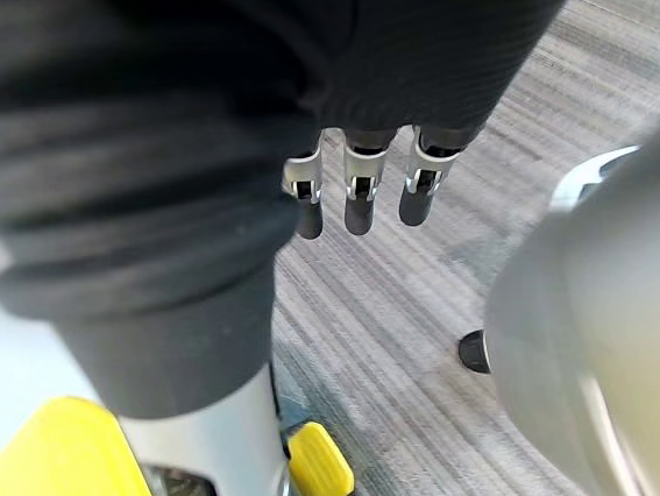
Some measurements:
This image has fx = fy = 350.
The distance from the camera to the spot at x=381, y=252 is 62 cm.
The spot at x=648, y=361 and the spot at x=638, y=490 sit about 5 cm from each other.
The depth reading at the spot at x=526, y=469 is 47 cm.
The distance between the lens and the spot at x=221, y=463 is 7 cm.
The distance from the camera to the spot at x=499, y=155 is 57 cm.
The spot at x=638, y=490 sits 12 cm from the camera.
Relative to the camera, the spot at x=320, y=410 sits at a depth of 61 cm.
